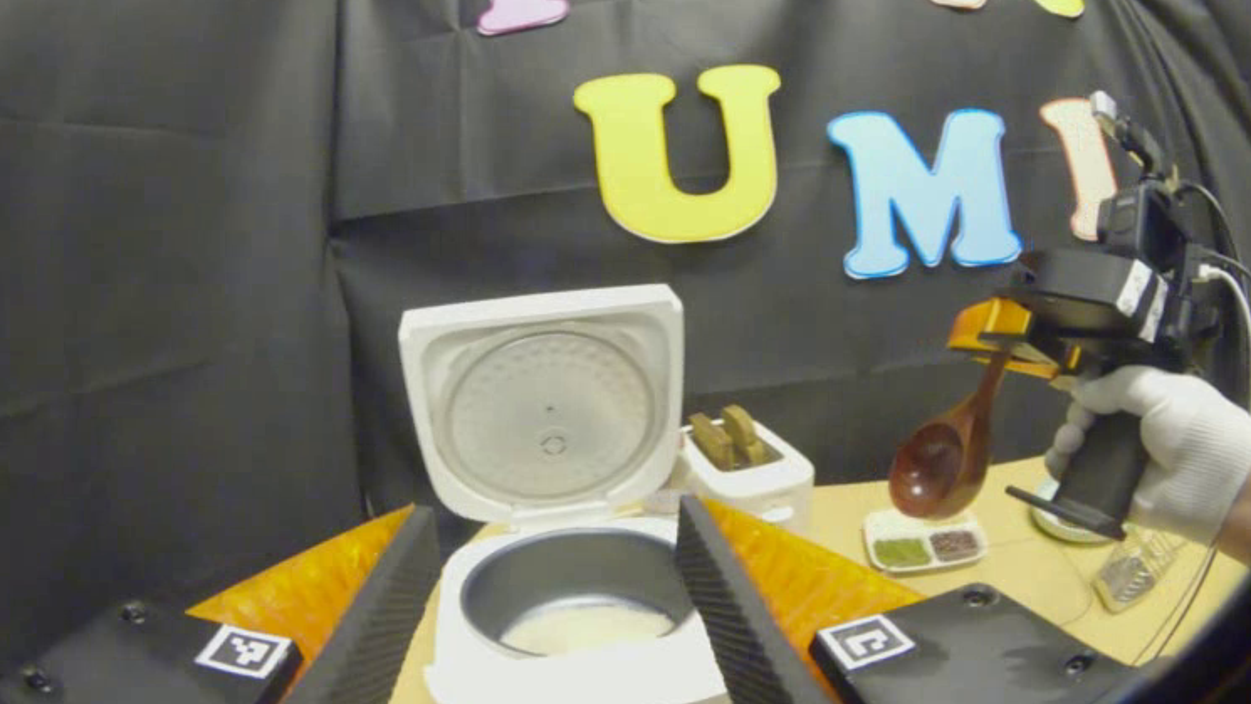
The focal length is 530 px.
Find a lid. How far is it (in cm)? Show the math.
Position in the image: (543, 373)
Edge pixels: (413, 417), (680, 393)
Span in the image = sqrt((680 - 413)**2 + (417 - 393)**2) = 268 px
True span ~ 25.6 cm
Distance from the camera = focal length * true span / span in the image = 530 * 25.6 / 268 = 50.6 cm
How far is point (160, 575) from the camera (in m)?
0.53
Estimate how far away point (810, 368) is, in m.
0.85
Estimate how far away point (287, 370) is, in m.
0.88
